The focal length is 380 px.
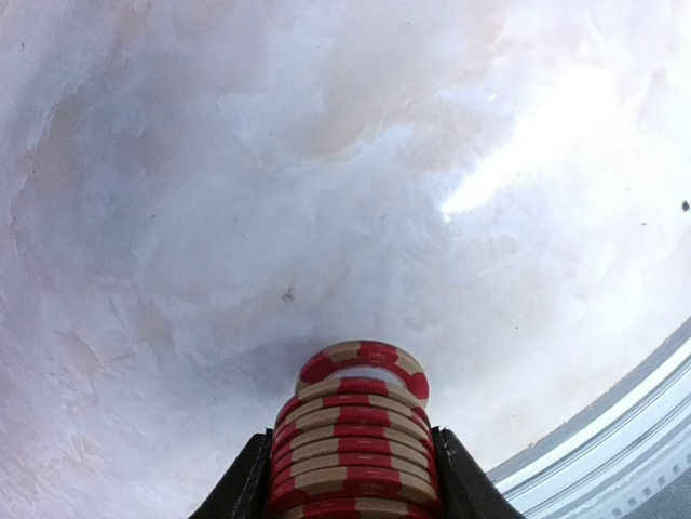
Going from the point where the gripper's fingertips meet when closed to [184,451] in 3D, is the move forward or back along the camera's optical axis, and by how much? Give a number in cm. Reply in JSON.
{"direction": "forward", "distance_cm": 3.0}

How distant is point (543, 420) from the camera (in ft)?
0.38

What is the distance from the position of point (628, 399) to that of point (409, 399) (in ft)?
0.34

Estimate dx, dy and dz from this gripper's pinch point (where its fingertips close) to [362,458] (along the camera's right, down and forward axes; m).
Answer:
(0.002, -0.013, -0.029)

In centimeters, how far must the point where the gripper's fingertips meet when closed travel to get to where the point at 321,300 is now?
4.1

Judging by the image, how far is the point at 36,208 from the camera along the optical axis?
0.09 metres

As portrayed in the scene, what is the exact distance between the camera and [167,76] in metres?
0.07

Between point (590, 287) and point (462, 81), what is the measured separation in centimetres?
6.9

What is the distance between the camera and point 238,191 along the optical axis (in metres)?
0.09

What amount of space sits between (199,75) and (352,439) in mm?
84

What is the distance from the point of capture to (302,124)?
0.08 meters

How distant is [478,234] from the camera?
0.295 feet

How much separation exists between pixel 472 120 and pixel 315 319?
0.206ft

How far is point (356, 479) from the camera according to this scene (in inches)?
2.41

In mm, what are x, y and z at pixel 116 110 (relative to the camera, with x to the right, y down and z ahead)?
(-57, -37, 77)

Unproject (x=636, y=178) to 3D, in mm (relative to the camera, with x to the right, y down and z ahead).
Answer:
(80, -22, 83)

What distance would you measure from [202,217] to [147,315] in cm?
3.6

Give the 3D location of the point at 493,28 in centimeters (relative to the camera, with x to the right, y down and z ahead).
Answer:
(3.3, -5.2, 7.0)

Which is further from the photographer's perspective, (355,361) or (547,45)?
(355,361)

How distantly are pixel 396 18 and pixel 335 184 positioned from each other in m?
0.04

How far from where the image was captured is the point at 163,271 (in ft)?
0.31

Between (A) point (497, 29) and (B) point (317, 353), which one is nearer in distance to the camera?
(A) point (497, 29)

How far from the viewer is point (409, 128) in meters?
0.08

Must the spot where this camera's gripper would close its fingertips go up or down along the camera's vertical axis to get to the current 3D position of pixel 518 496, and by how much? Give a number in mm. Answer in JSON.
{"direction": "down", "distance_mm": 55}

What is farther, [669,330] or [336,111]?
[669,330]
